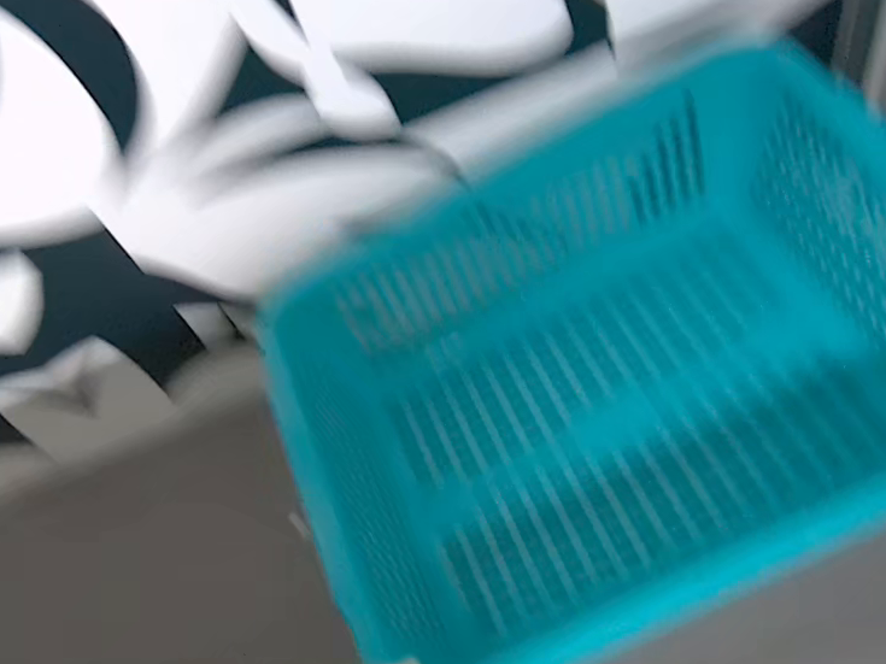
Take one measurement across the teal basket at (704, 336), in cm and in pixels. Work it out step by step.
Actual size ~ 26.6 cm
Edges: (550, 142), (772, 574)
Apparent size = sqrt((772 - 550)**2 + (574 - 142)**2) = 486 px
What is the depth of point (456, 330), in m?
0.596
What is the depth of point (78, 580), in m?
0.635
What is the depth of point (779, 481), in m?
0.466
